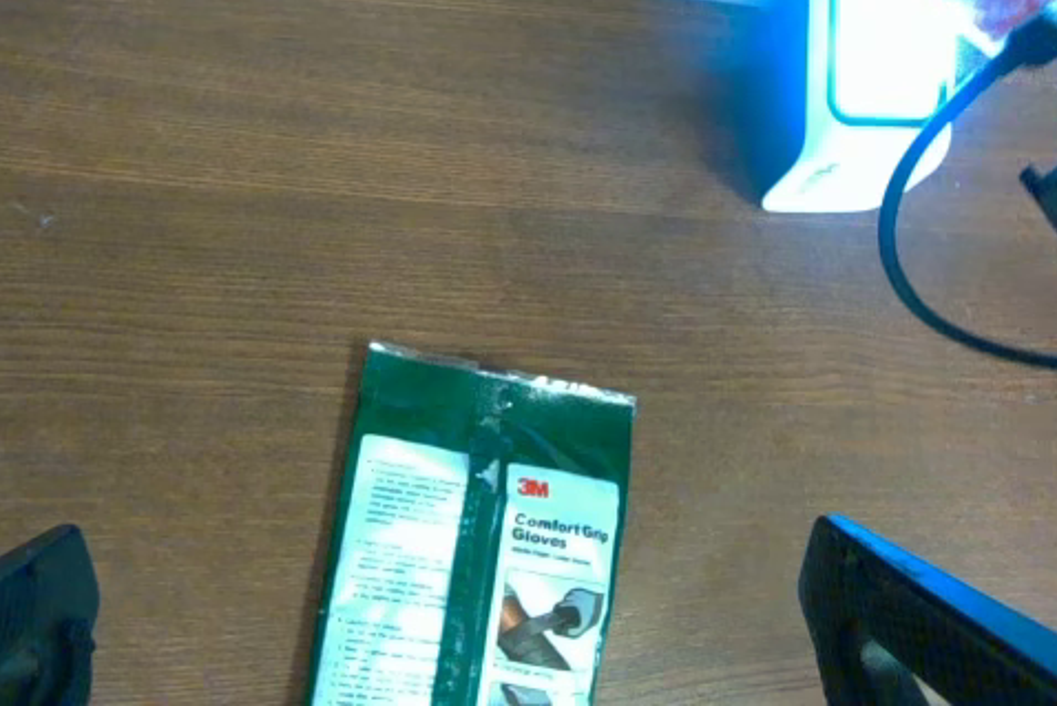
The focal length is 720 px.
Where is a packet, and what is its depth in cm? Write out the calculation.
Location: (483, 496)
Opposite edges: (336, 522), (613, 567)
Size in the image = √((613 − 336)² + (567 − 522)²) = 281 px
Actual size ≈ 13.4 cm
Distance from the camera = focal length × actual size ÷ size in the image = 720 × 13.4 ÷ 281 = 34.3 cm
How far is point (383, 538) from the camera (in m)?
0.329
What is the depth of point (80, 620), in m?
0.093
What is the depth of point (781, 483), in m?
0.379
